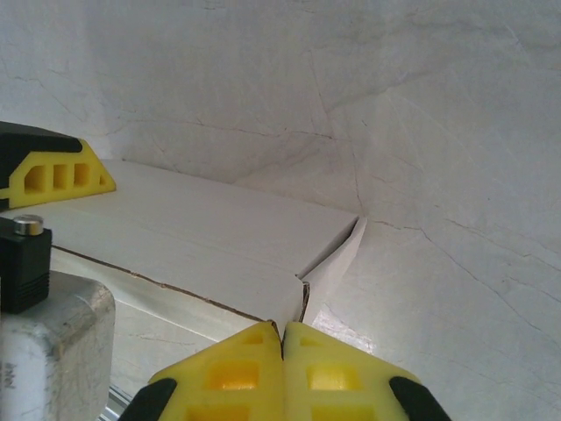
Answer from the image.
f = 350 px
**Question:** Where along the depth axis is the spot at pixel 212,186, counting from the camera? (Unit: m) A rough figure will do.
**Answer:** Somewhere near 0.24 m.

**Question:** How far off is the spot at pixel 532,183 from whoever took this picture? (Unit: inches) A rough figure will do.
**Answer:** Estimated at 8 in.

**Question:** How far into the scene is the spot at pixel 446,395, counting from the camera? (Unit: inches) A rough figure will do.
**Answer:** 9 in.

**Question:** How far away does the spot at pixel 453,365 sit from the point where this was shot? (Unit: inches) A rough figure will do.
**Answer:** 9 in, roughly.

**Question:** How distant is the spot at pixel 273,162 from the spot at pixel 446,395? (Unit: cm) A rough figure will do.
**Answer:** That's roughly 19 cm.

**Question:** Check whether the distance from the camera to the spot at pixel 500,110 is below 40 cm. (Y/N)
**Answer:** Y.

